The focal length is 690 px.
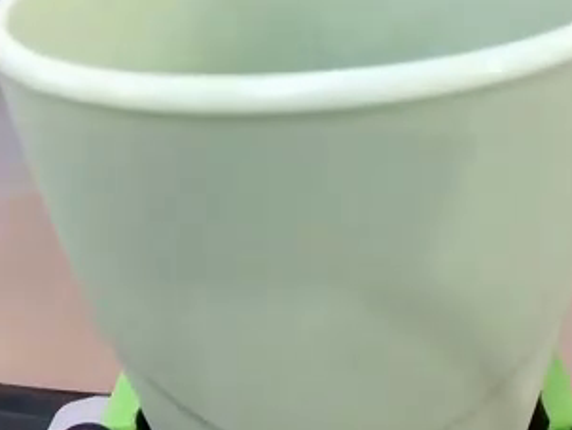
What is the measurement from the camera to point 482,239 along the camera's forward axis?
6.3 cm

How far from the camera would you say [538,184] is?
6.2 centimetres

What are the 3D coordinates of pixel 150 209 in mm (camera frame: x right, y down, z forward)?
(-12, 0, 62)

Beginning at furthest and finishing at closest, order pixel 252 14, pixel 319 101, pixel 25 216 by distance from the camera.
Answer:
pixel 25 216
pixel 252 14
pixel 319 101

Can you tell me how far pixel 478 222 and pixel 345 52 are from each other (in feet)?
0.231

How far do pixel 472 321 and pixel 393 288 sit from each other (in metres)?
0.012

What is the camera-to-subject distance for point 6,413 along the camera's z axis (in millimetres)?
390

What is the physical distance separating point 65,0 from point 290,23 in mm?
44

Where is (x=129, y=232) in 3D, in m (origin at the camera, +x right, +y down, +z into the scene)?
(-0.015, 0.002, 0.066)

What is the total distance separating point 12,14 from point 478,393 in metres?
0.074

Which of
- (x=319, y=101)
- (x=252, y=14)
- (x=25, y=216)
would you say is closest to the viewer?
(x=319, y=101)

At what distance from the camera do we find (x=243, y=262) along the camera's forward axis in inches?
2.48

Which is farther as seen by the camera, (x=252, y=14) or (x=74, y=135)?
(x=252, y=14)

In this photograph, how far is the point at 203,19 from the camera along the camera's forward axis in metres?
0.118

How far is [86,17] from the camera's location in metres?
0.099

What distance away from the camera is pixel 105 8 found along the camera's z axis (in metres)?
0.102

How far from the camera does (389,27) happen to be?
119 millimetres

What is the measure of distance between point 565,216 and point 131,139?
44 millimetres

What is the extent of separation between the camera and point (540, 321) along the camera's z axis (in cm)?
7.9

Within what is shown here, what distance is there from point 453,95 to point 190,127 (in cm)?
2.1

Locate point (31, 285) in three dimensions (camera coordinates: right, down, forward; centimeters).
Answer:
(-19.3, 5.5, 49.7)

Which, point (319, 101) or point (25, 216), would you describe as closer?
point (319, 101)

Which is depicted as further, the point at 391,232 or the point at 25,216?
the point at 25,216
